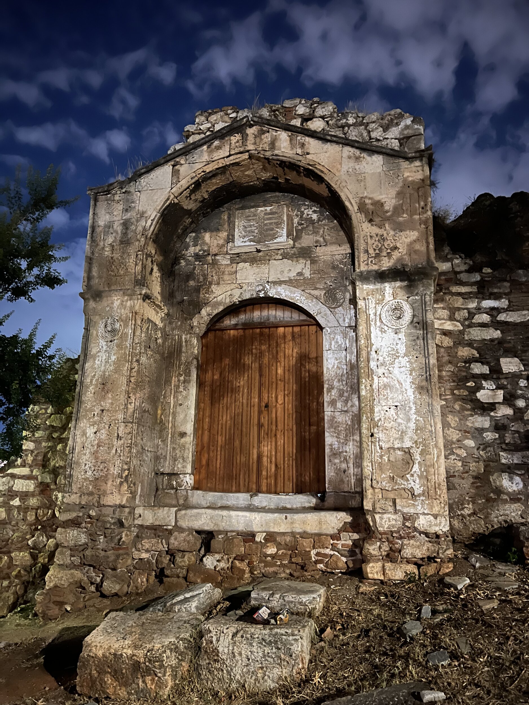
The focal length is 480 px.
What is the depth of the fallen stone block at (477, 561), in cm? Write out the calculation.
Endpoints: (468, 555), (488, 566)
Actual size ≈ 19.7 cm
Apparent size = √((488 - 468)² + (566 - 555)²) = 23 px
Distance from the camera = focal length × actual size / apparent size = 480 × 19.7 / 23 = 411.1 cm
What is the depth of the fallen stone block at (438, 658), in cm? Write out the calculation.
Endpoints: (427, 660), (448, 655)
Actual size ≈ 12.7 cm
Apparent size = √((448 - 427)² + (660 - 655)²) = 22 px
Distance from the camera = focal length × actual size / apparent size = 480 × 12.7 / 22 = 277.1 cm
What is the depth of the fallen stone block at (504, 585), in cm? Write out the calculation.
Endpoints: (490, 584), (518, 584)
Actual size ≈ 21.3 cm
Apparent size = 518 - 490 = 28 px
Distance from the camera = focal length × actual size / apparent size = 480 × 21.3 / 28 = 365.1 cm
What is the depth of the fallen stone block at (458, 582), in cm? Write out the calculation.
Endpoints: (443, 582), (470, 582)
Actual size ≈ 20.9 cm
Apparent size = 470 - 443 = 27 px
Distance from the camera = focal length × actual size / apparent size = 480 × 20.9 / 27 = 371.6 cm
